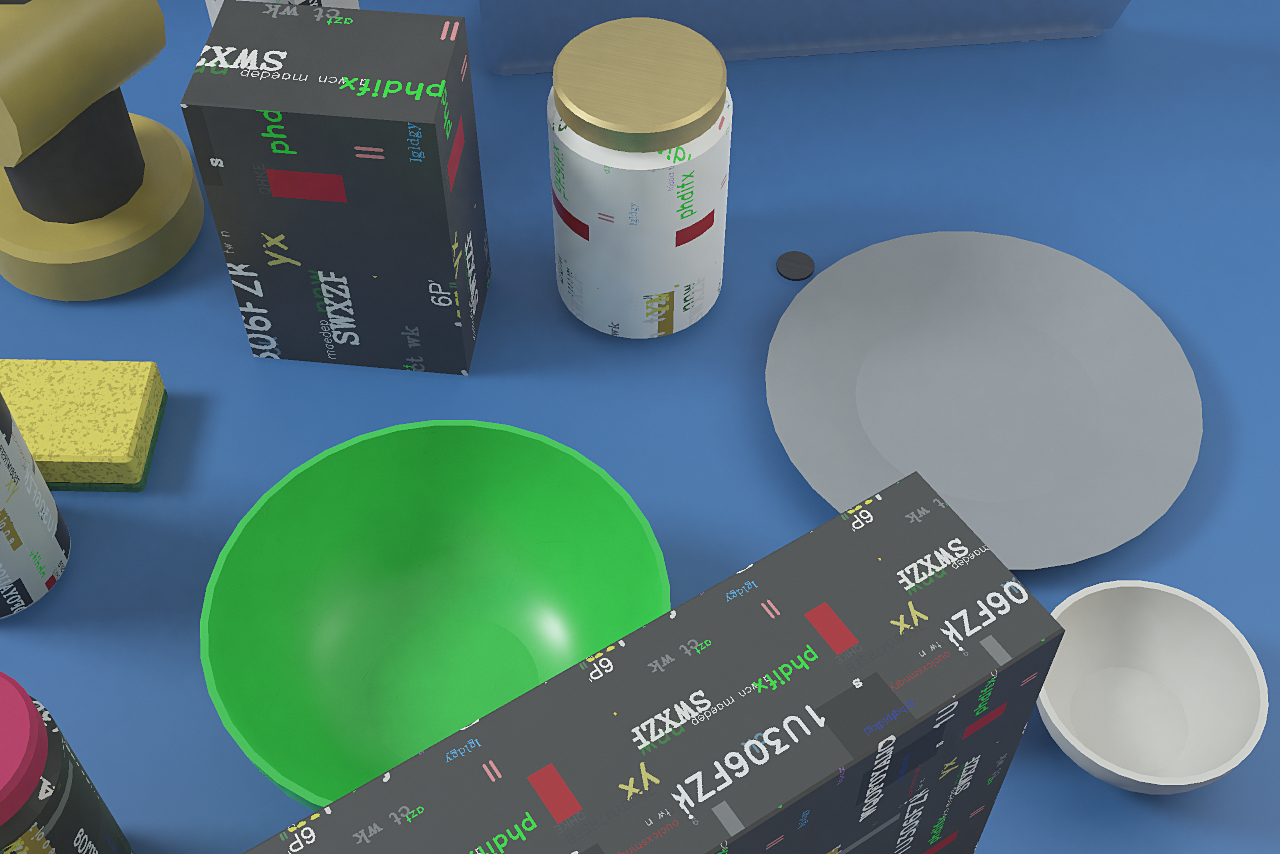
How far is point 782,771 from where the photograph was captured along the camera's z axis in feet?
1.165

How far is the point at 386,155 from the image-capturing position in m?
0.669

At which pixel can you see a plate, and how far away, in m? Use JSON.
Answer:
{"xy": [988, 392], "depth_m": 0.768}

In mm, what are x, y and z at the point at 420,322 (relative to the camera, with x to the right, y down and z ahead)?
(-102, -48, 751)

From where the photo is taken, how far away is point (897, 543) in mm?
391

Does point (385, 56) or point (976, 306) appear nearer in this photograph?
point (385, 56)

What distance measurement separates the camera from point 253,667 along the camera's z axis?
0.641m

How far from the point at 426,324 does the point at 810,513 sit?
0.197 meters

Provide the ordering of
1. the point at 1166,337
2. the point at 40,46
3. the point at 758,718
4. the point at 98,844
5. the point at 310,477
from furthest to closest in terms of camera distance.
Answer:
the point at 1166,337
the point at 40,46
the point at 310,477
the point at 98,844
the point at 758,718

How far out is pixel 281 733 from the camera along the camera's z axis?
633mm

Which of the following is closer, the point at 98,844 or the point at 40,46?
the point at 98,844

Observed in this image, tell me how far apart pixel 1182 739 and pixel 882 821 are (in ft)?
0.999

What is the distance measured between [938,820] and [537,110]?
0.558 meters

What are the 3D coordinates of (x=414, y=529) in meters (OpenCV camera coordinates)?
(-0.097, 0.044, 0.694)

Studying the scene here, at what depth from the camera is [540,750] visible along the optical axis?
35.8 cm

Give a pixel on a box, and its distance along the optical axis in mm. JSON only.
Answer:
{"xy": [345, 182], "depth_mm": 684}

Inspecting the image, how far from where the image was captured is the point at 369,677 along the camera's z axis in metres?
0.675

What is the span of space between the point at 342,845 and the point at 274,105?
0.391 meters

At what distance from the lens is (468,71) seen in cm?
71.1
